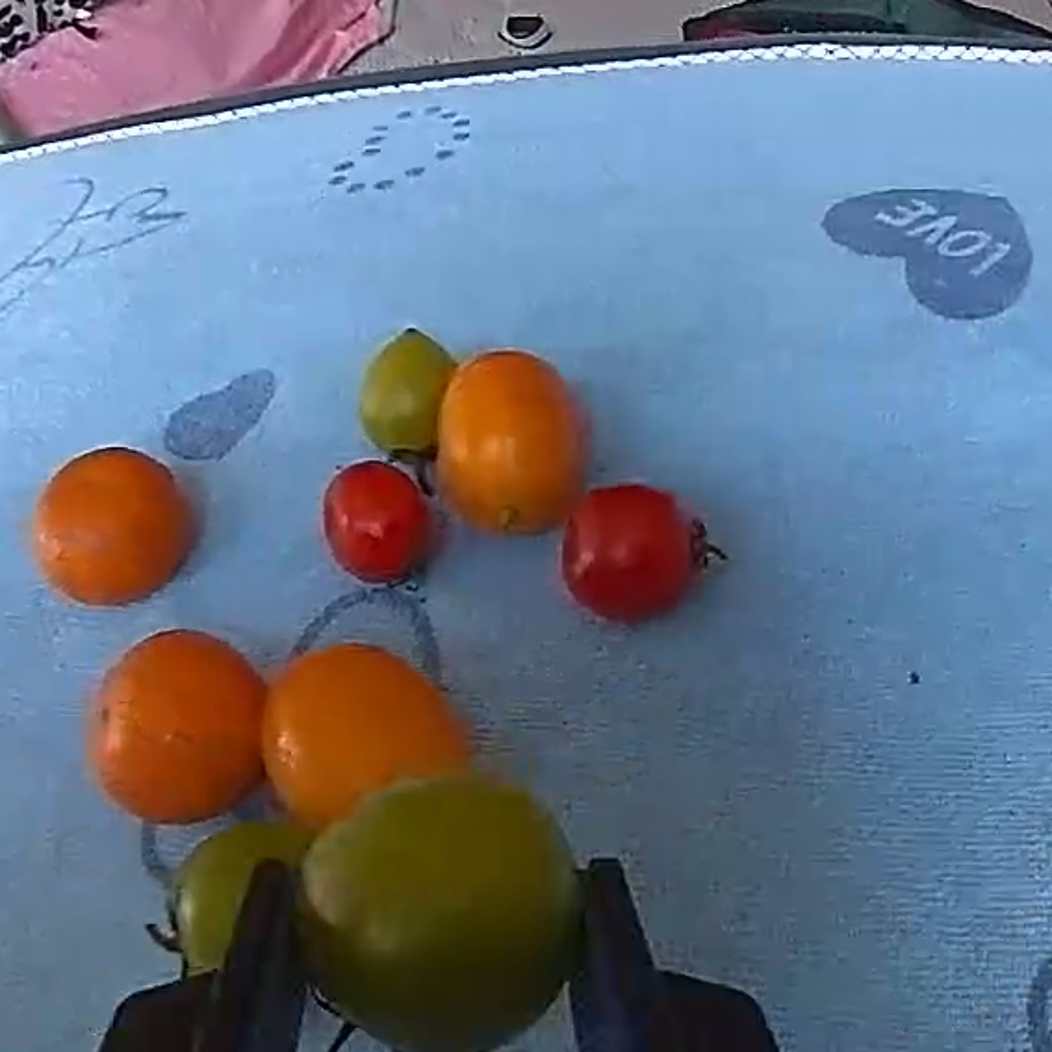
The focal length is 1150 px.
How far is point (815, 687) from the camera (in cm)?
21.7
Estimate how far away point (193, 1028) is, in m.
0.093
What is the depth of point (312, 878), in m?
0.114
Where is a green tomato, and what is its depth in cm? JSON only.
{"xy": [442, 919], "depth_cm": 10.7}
